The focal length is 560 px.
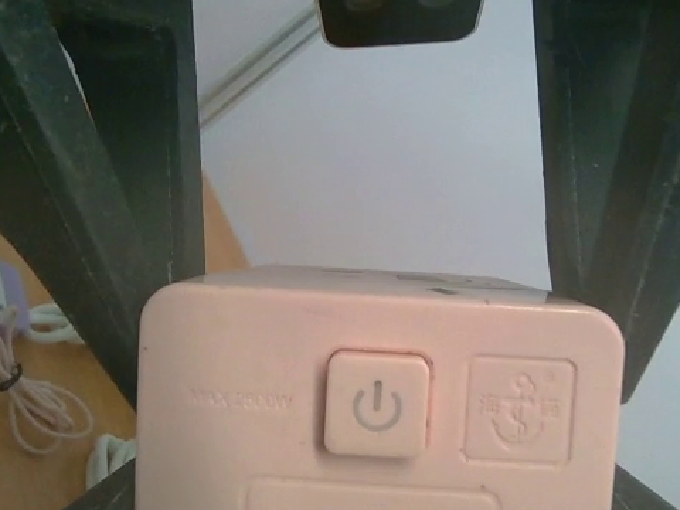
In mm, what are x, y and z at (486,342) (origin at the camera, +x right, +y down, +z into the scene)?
(17, 10, 64)

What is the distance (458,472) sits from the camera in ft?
0.211

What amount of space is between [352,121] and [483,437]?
68.4 centimetres

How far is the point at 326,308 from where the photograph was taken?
6.5 centimetres

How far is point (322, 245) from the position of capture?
709 millimetres

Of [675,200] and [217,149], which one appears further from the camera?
[217,149]

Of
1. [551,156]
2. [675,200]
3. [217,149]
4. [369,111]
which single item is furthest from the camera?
[217,149]

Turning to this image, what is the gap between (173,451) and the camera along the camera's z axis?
6.6 centimetres

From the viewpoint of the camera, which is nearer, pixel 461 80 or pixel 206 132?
pixel 461 80

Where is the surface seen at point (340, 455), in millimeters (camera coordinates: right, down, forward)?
(0, 23, 64)

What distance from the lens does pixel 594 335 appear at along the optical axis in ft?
0.207

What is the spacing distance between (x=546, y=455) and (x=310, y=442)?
0.091ft

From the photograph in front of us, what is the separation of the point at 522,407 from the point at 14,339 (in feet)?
1.239

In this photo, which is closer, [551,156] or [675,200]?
[675,200]

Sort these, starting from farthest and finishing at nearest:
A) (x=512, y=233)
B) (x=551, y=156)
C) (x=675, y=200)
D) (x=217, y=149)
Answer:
(x=217, y=149), (x=512, y=233), (x=551, y=156), (x=675, y=200)

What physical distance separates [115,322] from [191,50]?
5.0 centimetres

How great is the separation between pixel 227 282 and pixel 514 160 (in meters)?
0.600

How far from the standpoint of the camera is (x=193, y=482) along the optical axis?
0.065m

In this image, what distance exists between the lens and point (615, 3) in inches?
3.44

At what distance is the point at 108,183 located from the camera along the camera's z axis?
6.8cm

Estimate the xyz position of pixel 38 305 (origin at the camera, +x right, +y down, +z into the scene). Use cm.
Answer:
(-21.1, 3.6, 39.6)

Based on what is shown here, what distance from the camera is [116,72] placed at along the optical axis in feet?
0.305

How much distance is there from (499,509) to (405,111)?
66.3 cm
